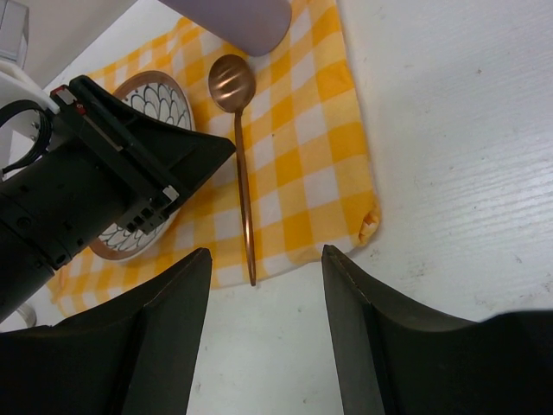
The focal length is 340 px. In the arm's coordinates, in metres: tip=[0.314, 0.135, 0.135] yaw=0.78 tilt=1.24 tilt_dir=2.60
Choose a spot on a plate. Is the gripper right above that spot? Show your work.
Plate: pixel (152, 92)
Spot straight below the gripper: (363, 273)
Error right in the picture ≈ -0.210 m
Error up in the picture ≈ 0.207 m
Picture right, in the arm's axes = (cos(yaw), sin(yaw)) = (cos(0.78), sin(0.78)) = (0.711, 0.703)
Picture up, in the arm's axes = (-sin(yaw), cos(yaw)) = (-0.703, 0.711)
Move = error right × picture right + error up × picture up = -0.210 × (0.711, 0.703) + 0.207 × (-0.703, 0.711) = (-0.295, 0.000) m
Target = tip + move = (0.314, 0.135) + (-0.295, 0.000) = (0.019, 0.135) m
Length of the move = √((-0.295)² + 0.000²) = 0.295 m
Lined up (within 0.02 m)? 0.295 ≥ 0.02, so no
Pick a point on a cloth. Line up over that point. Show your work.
Cloth: pixel (314, 199)
Spot straight below the gripper: (363, 273)
Error right in the picture ≈ -0.022 m
Error up in the picture ≈ 0.051 m
Picture right, in the arm's axes = (cos(yaw), sin(yaw)) = (cos(0.78), sin(0.78)) = (0.711, 0.703)
Picture up, in the arm's axes = (-sin(yaw), cos(yaw)) = (-0.703, 0.711)
Move = error right × picture right + error up × picture up = -0.022 × (0.711, 0.703) + 0.051 × (-0.703, 0.711) = (-0.051, 0.021) m
Target = tip + move = (0.314, 0.135) + (-0.051, 0.021) = (0.263, 0.156) m
Length of the move = √((-0.051)² + 0.021²) = 0.055 m
Already lined up (within 0.02 m)? 0.055 ≥ 0.02, so no
